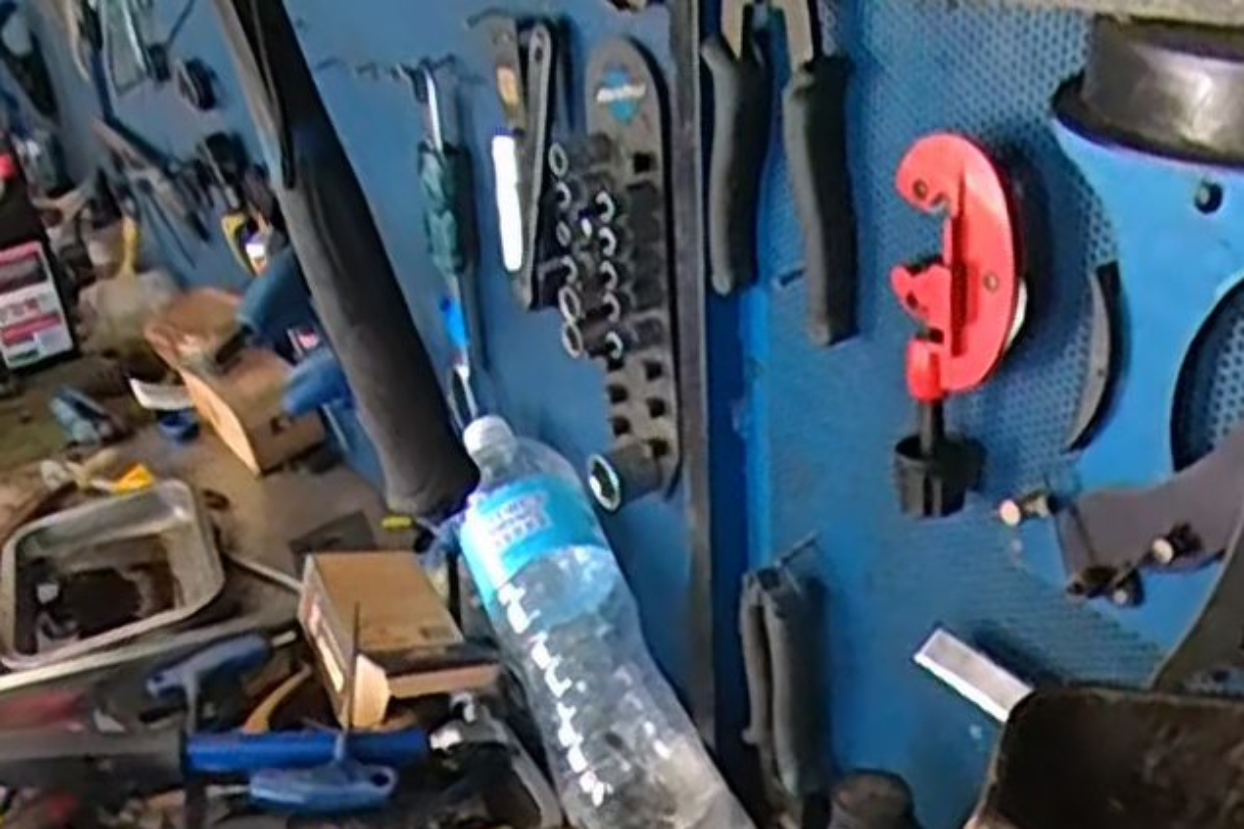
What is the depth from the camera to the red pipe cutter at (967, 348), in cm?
54.8
